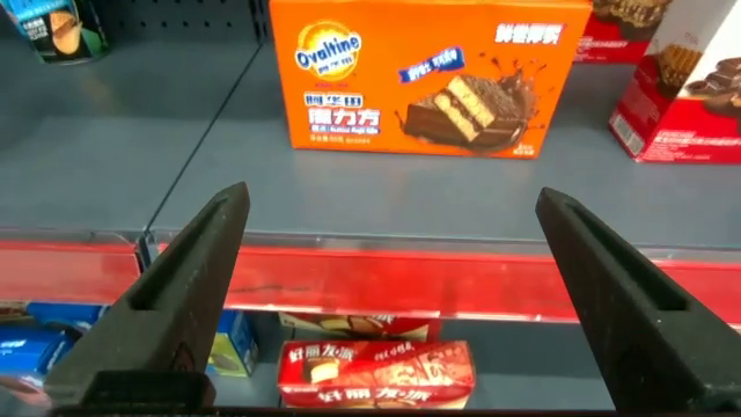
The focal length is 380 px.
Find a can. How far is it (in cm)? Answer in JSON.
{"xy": [58, 23], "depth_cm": 37.1}
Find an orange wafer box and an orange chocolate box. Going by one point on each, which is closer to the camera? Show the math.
Orange wafer box: pixel (418, 75), depth ≈ 24.5 cm
Orange chocolate box: pixel (338, 374), depth ≈ 50.2 cm
Comparison: 24.5 < 50.2
Closer to the camera: orange wafer box
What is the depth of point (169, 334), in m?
0.072
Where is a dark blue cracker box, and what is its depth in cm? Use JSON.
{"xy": [233, 357], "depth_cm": 57.9}
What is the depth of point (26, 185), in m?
0.263
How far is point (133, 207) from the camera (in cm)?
24.5
